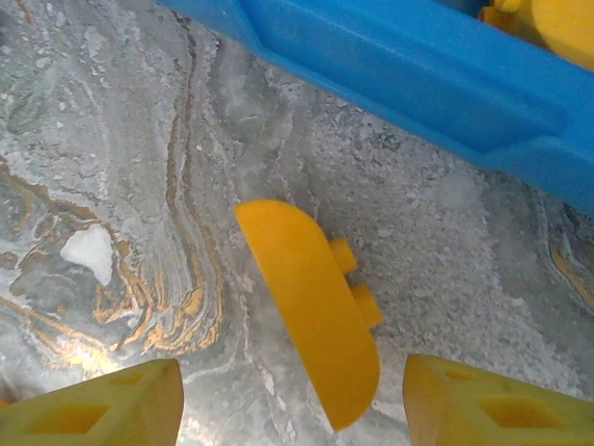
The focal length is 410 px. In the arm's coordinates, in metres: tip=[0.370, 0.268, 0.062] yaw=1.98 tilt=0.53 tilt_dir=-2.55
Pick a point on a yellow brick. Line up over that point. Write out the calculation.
Yellow brick: at (308, 311)
Going straight down, the gripper lands at: (297, 365)
Error right in the image ≈ 0.003 m
Error up in the image ≈ 0.013 m
Image right, in the arm's axes = (cos(yaw), sin(yaw)) = (cos(1.98), sin(1.98)) = (-0.398, 0.917)
Image up, in the arm's axes = (-sin(yaw), cos(yaw)) = (-0.917, -0.398)
Move = error right × image right + error up × image up = 0.003 × (-0.398, 0.917) + 0.013 × (-0.917, -0.398) = (-0.013, -0.002) m
New position = tip + move = (0.370, 0.268) + (-0.013, -0.002) = (0.357, 0.266) m
Distance to move = √((-0.013)² + (-0.002)²) = 0.013 m
Lined up already (within 0.02 m)? 0.013 < 0.02, so yes
